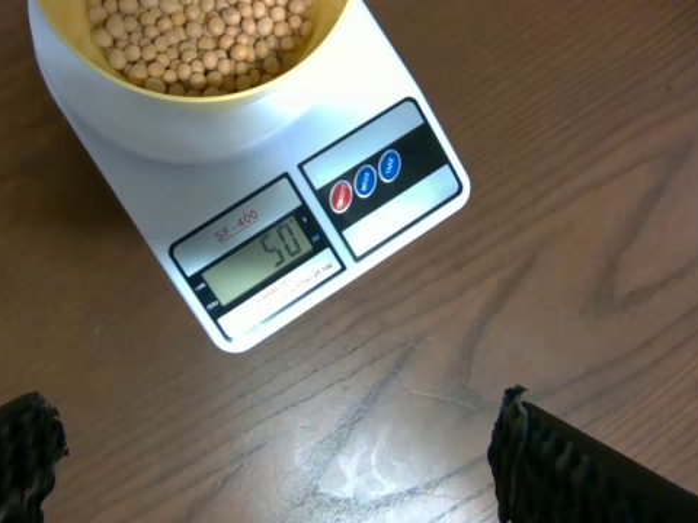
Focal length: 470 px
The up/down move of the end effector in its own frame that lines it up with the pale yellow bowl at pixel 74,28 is 0.07 m up.
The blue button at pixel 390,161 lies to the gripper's right.
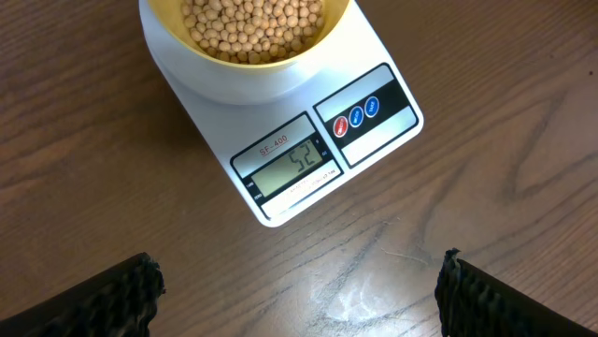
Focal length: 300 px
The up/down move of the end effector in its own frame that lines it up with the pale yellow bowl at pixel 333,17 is 0.07 m up.
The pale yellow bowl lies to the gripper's right.
